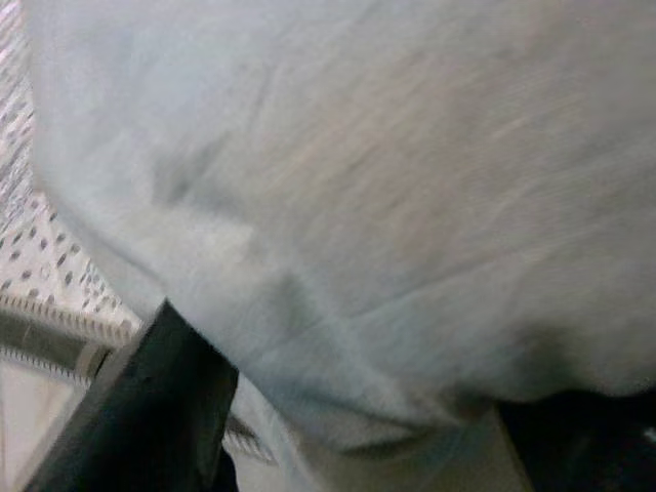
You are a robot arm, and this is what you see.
Tell me the distance from the viewpoint to the surface at (200, 335).
(A) 2 centimetres (B) 7 centimetres (C) 3 centimetres (D) 4 centimetres
=> (B) 7 centimetres
Which is closer: the surface at (227, 408), the surface at (54, 277)?
(A) the surface at (54, 277) (B) the surface at (227, 408)
=> (B) the surface at (227, 408)
Please report the distance between the lens and the surface at (49, 241).
(A) 25 centimetres (B) 45 centimetres (C) 14 centimetres (D) 80 centimetres
=> (A) 25 centimetres
Tell me the distance between the camera and the surface at (15, 270).
(A) 12 centimetres (B) 3 centimetres (C) 25 centimetres (D) 6 centimetres
=> (C) 25 centimetres
For this image, is the surface at (71, 288) less than 40 centimetres away from the camera?
(A) Yes (B) No
=> (A) Yes
